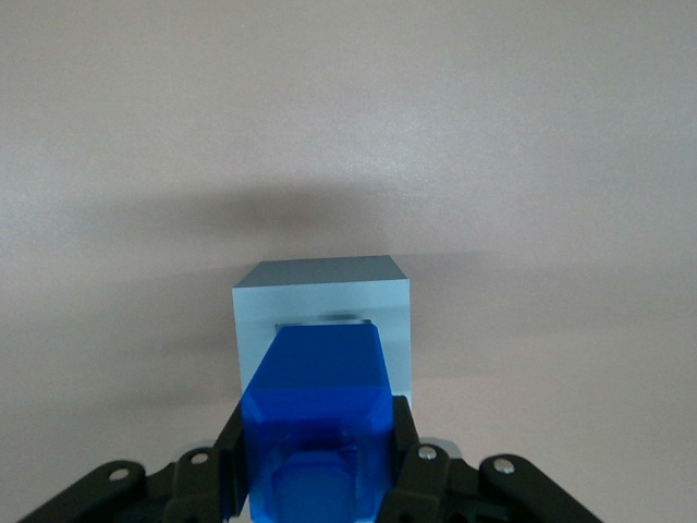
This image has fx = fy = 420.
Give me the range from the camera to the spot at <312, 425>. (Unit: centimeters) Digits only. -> 12.5
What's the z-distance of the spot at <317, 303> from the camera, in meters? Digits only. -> 0.217
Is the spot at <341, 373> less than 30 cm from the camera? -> Yep
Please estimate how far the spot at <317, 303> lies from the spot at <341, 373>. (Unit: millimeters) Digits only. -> 74
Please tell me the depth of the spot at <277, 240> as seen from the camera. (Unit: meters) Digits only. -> 0.290
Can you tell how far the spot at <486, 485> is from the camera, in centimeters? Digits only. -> 9.7
